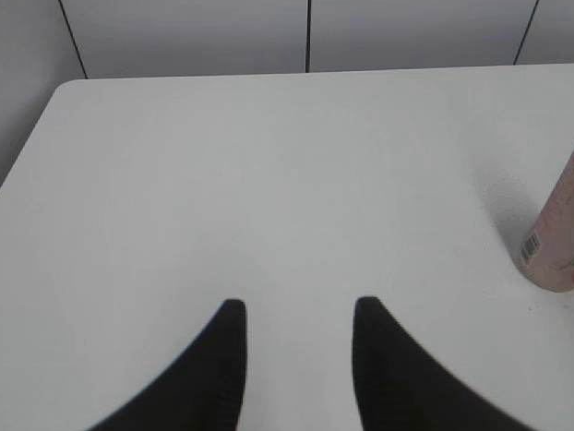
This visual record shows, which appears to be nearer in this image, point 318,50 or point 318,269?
point 318,269

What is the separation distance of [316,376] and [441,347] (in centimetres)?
11.0

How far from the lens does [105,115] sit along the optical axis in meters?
0.62

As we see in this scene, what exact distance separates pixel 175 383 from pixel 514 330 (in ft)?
1.28

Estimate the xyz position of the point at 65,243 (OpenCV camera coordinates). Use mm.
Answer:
(-227, 28, 471)

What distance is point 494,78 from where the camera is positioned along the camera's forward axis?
684mm

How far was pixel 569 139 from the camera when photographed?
1.913ft

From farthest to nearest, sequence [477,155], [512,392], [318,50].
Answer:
[318,50] → [477,155] → [512,392]

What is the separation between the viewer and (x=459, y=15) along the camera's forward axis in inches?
27.95

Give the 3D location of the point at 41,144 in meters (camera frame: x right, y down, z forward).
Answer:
(-0.311, -0.091, 0.582)

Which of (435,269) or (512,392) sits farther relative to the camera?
(435,269)

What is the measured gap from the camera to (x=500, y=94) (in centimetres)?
65.5

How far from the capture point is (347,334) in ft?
1.30

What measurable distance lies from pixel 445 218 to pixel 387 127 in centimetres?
16.9

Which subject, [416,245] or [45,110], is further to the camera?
[45,110]

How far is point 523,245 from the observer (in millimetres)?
442

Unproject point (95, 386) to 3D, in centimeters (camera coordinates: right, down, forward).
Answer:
(-15.2, 13.5, 37.0)

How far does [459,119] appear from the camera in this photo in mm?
612

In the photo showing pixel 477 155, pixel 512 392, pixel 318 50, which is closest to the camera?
pixel 512 392

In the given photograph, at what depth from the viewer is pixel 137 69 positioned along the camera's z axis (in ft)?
2.45

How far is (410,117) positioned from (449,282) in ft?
0.88

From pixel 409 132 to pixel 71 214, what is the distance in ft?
1.38

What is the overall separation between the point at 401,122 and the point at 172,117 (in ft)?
1.03
